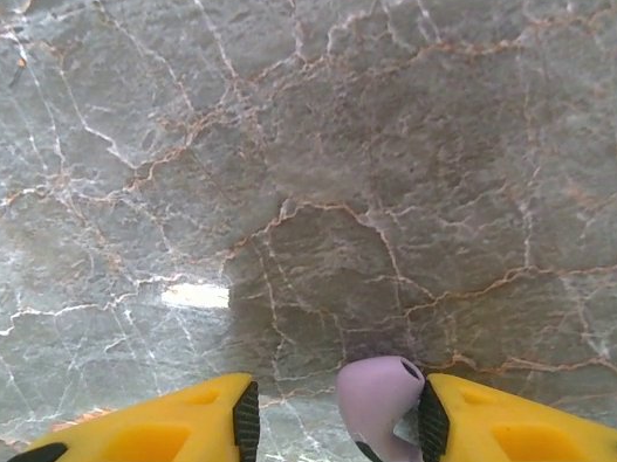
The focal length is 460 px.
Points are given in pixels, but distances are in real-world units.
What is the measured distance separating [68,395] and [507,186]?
0.110m

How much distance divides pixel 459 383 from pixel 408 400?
0.037 ft

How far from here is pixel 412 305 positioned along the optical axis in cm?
8.6

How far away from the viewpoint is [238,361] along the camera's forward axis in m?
0.099

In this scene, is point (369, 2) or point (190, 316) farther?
point (190, 316)

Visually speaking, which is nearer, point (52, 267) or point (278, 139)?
point (278, 139)

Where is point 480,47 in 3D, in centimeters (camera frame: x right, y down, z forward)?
(2.7, -2.9, 6.9)

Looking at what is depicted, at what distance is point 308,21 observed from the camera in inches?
2.92

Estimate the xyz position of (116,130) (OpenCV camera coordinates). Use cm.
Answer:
(-3.6, -1.9, 8.8)

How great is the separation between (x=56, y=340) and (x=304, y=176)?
0.072m

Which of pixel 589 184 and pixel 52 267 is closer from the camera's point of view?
pixel 589 184

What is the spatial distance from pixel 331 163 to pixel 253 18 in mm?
27

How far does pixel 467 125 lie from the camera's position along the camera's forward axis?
2.90 inches

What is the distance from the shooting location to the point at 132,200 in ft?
0.303

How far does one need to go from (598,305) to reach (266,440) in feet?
0.246

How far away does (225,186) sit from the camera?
0.285ft

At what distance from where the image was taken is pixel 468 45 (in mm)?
70

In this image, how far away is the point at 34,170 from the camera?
0.312 ft

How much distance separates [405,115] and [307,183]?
2.1cm

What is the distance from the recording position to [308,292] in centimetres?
9.0

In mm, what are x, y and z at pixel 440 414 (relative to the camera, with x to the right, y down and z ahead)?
(22, 31, 76)
